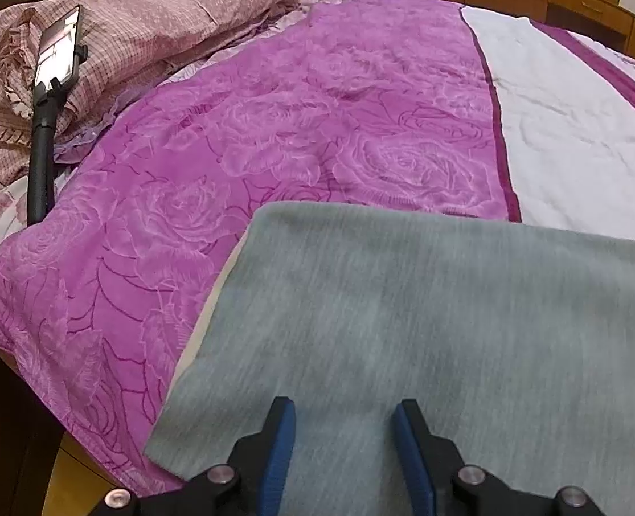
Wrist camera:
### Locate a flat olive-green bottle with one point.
no flat olive-green bottle in this image

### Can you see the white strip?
yes

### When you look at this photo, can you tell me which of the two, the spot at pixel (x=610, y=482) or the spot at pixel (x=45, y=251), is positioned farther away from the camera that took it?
the spot at pixel (x=45, y=251)

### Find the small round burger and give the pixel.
no small round burger in view

